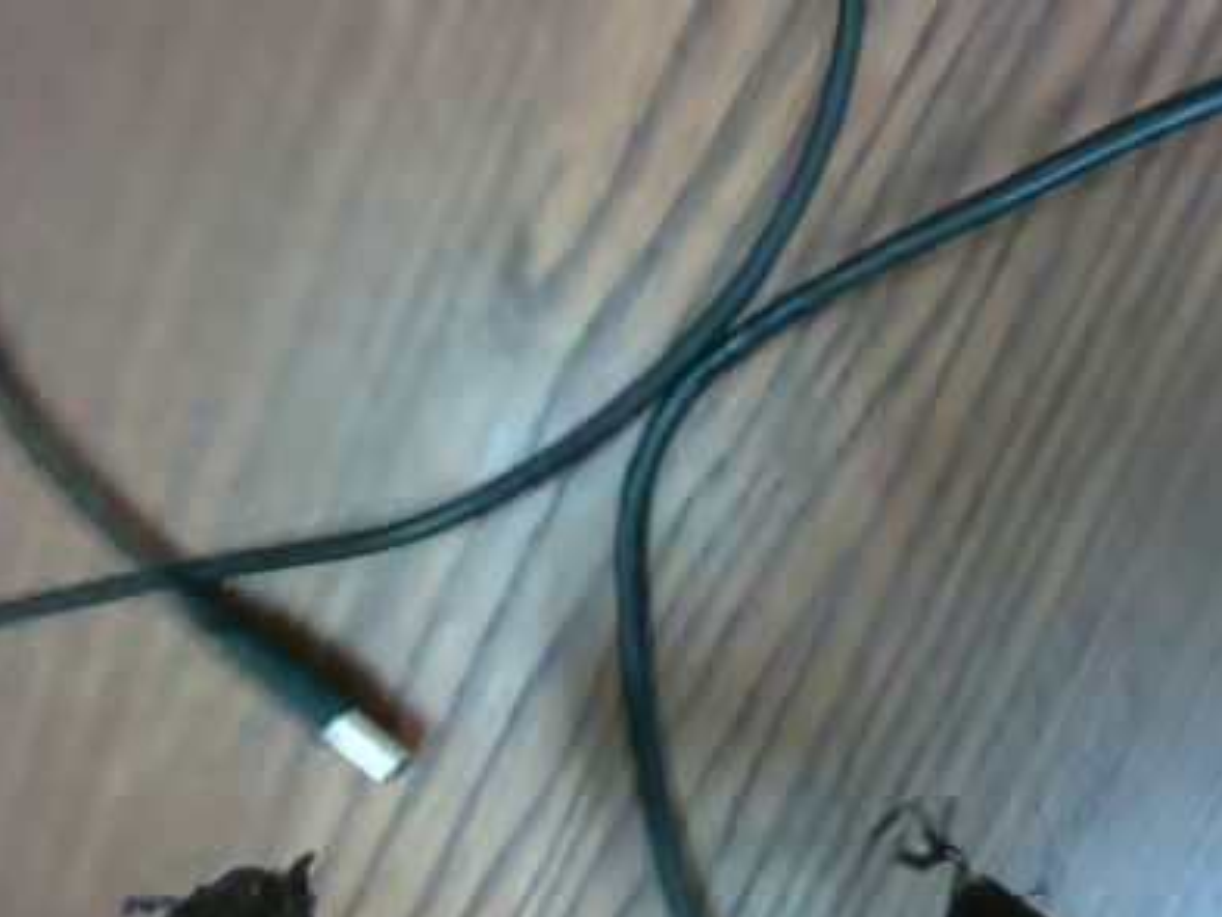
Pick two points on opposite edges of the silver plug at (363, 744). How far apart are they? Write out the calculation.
Real size ≈ 1.3 cm
Edge pixels: (334, 721), (397, 772)
Size in the image = √((397 - 334)² + (772 - 721)²) = 81 px
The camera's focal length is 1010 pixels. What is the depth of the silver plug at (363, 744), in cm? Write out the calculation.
Distance from the camera = focal length · real size / size in the image = 1010 · 1.3 / 81 = 16.2 cm
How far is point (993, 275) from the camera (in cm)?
15.5
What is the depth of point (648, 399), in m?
0.164
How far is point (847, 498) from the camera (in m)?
0.161
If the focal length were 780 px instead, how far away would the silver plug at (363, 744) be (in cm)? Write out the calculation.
Distance from the camera = focal length · real size / size in the image = 780 · 1.3 / 81 = 12.5 cm
